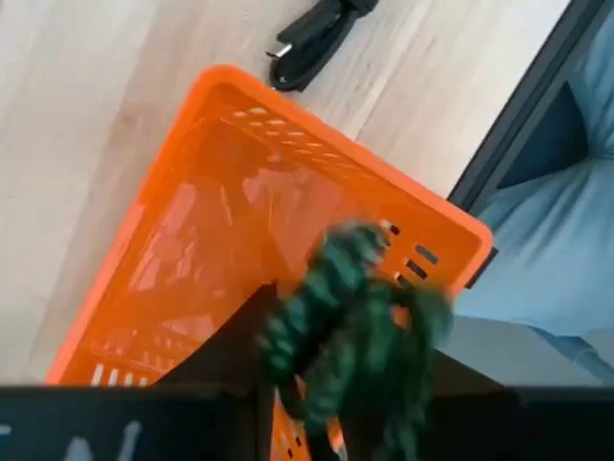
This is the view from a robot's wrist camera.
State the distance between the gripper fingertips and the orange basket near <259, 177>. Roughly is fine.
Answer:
3 inches
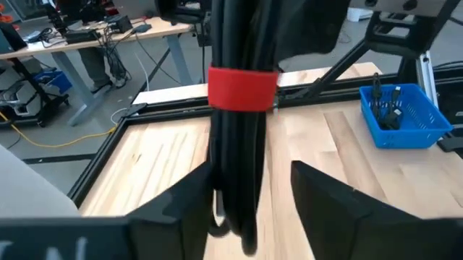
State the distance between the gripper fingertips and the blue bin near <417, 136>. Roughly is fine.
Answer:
17 inches
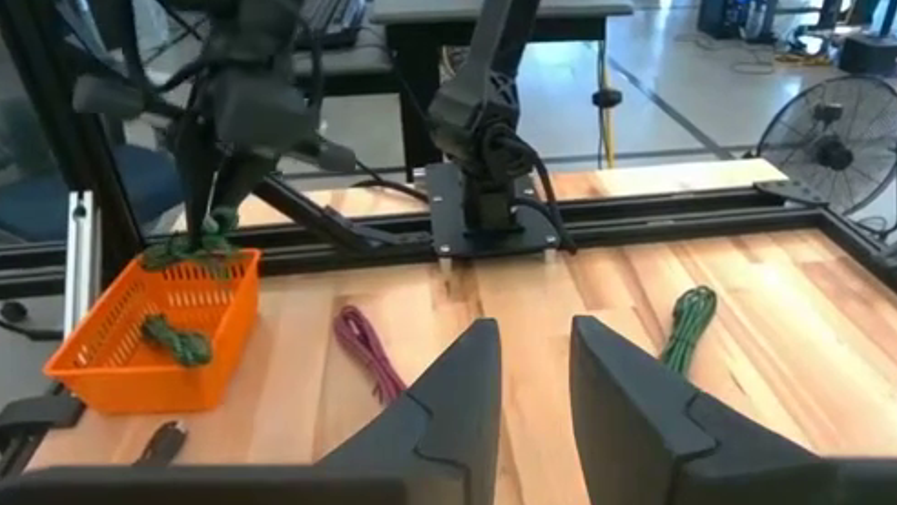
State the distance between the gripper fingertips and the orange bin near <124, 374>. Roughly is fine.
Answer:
16 inches
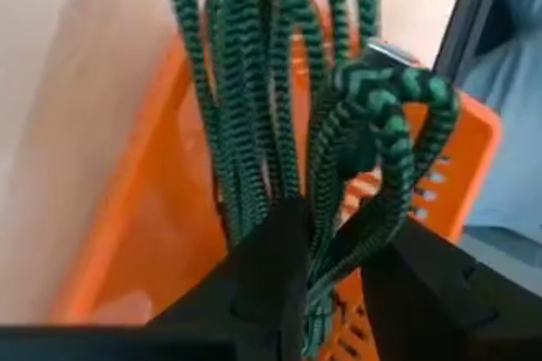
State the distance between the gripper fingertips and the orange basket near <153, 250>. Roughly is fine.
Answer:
4 inches
